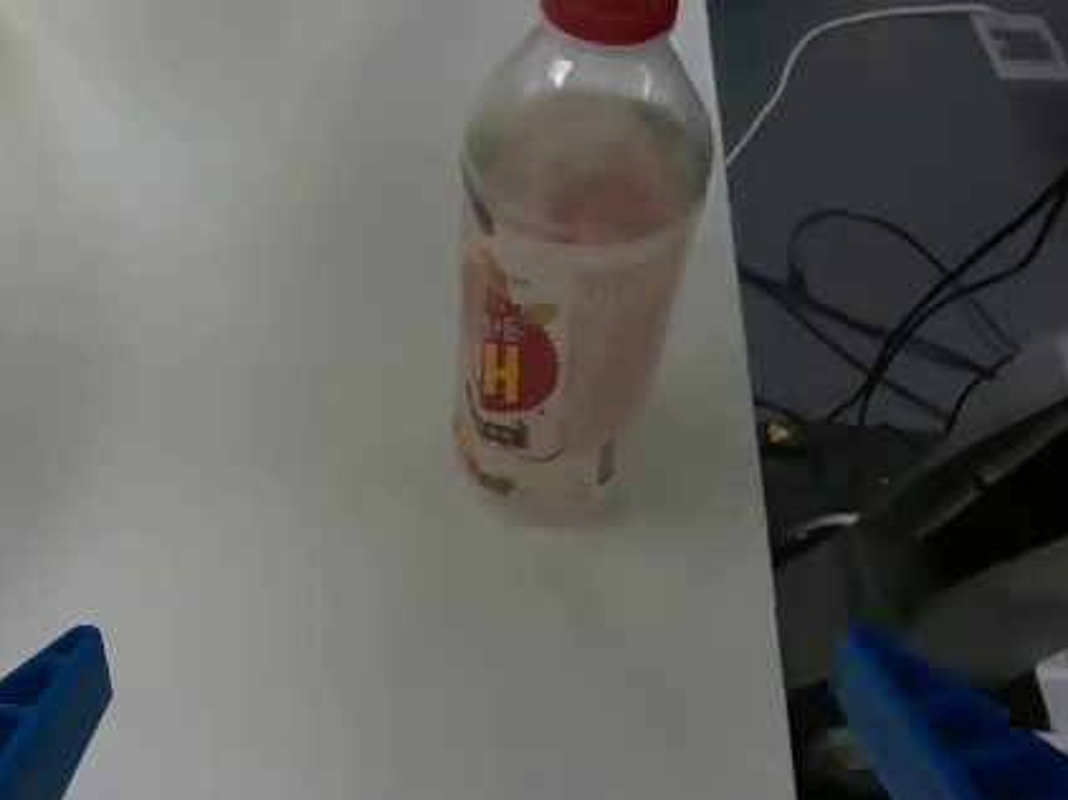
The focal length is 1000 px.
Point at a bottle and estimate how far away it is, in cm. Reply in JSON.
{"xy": [585, 175], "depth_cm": 24.4}
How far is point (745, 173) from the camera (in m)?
1.63
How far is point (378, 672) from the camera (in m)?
0.33
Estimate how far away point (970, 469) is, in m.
0.67
